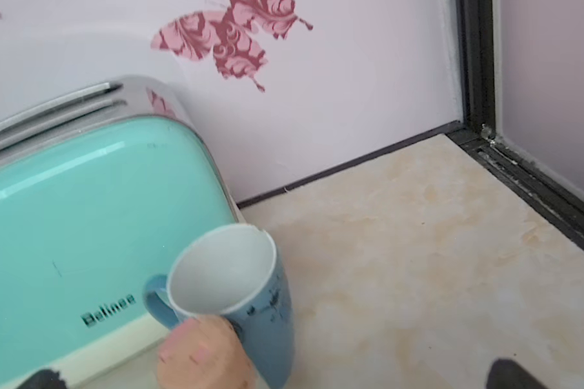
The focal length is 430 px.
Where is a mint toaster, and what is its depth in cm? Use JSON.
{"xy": [74, 197], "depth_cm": 33.5}
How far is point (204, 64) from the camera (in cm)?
52.2
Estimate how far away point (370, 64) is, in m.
0.56
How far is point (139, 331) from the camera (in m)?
0.38
